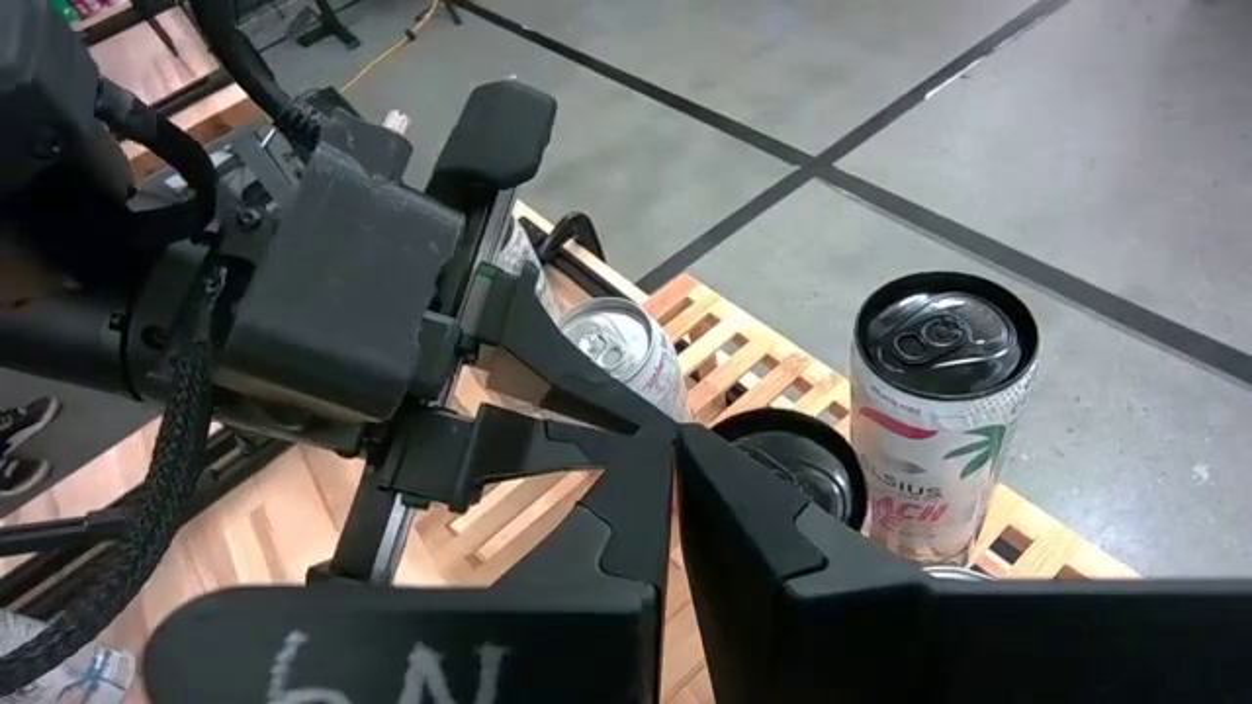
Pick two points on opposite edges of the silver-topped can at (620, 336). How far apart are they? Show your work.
Real size ≈ 6.3 cm
Opposite edges: (582, 305), (685, 391)
Size in pixels = √((685 − 582)² + (391 − 305)²) = 134 px
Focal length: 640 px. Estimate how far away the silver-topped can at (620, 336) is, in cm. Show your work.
Distance from the camera = focal length × real size ÷ size in pixels = 640 × 6.3 ÷ 134 = 30.1 cm
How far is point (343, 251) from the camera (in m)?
0.12
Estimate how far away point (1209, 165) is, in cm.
165.8
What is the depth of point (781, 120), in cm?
225.6
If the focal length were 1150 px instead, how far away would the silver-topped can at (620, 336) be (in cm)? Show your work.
Distance from the camera = focal length × real size ÷ size in pixels = 1150 × 6.3 ÷ 134 = 54.1 cm
